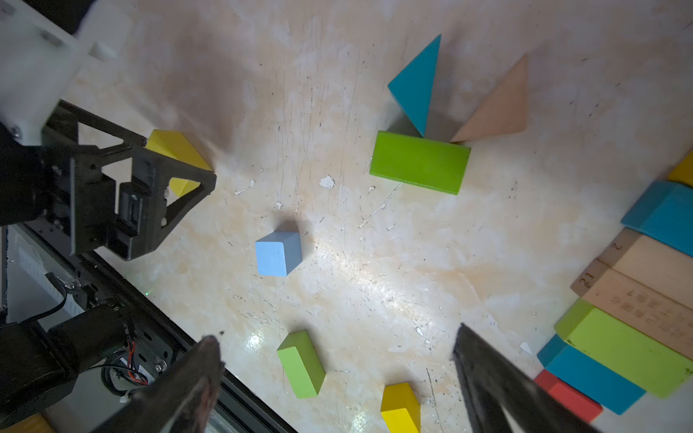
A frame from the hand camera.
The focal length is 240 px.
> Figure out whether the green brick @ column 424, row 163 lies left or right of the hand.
Right.
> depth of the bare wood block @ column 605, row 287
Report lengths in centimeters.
~15.5 cm.
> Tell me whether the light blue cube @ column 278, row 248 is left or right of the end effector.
Left.
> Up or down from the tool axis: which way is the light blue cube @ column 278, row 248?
Down.
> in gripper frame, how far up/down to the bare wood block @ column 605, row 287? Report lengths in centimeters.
Down: 2.4 cm.
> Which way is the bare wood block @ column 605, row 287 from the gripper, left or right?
Right.
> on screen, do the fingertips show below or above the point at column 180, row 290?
Below.
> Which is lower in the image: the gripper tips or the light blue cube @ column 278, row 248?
The gripper tips.
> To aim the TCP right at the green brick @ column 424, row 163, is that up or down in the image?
Up.
